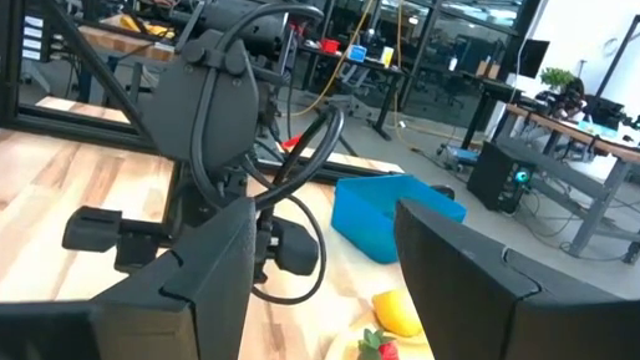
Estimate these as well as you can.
Input: Which direction, left or right, do you sweep the lemon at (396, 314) to get it farther from the gripper, as the camera sees it?
Output: Right.
Input: If a perception system reported the lemon's side relative to the gripper in the camera view with left and right swapped by a bug, which side would it report, left or right?
Output: Left.
